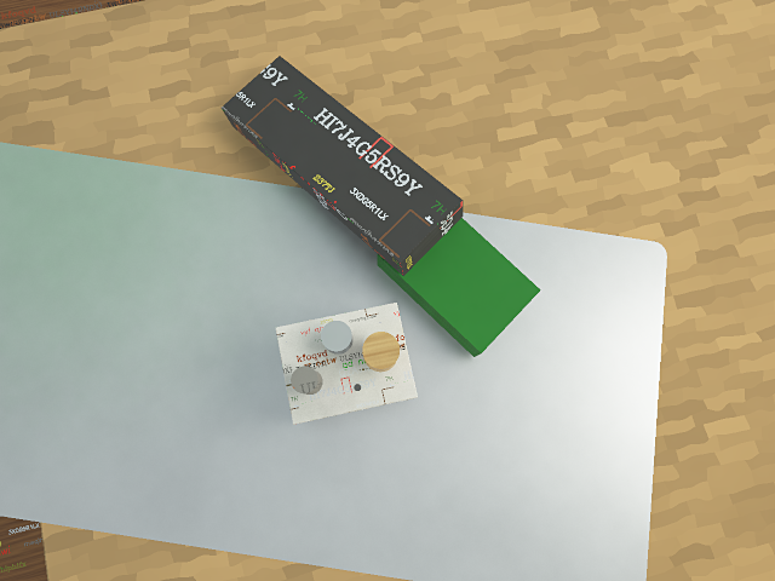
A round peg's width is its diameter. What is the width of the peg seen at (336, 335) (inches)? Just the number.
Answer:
0.8
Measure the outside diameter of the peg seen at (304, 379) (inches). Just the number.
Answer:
0.7
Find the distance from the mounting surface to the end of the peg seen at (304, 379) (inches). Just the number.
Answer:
1.4
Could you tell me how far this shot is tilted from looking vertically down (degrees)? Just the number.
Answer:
11
